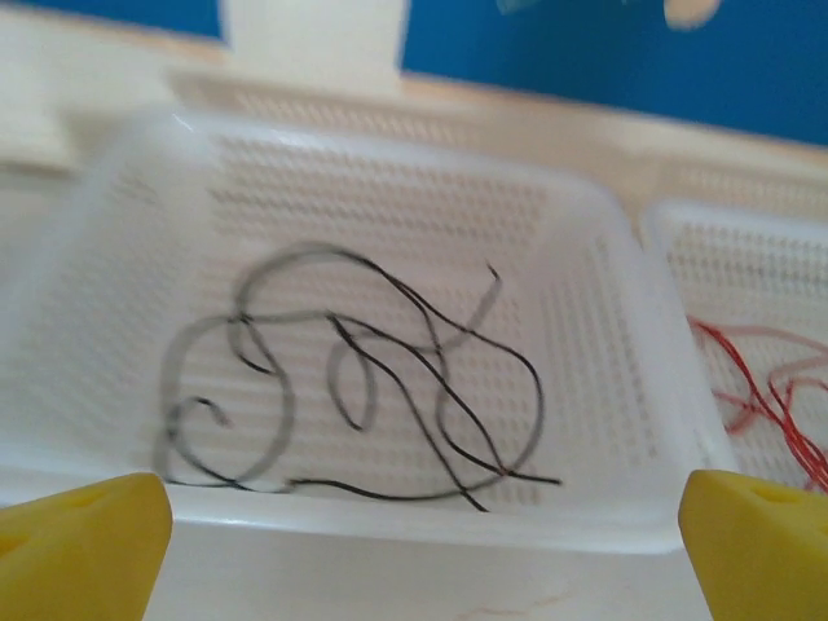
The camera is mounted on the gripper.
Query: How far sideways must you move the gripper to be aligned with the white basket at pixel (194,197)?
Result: That's 16.6 cm left.
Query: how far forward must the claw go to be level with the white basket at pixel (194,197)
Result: Roughly 30.1 cm ahead of the tips.
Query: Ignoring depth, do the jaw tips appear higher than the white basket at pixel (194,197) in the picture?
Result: No.
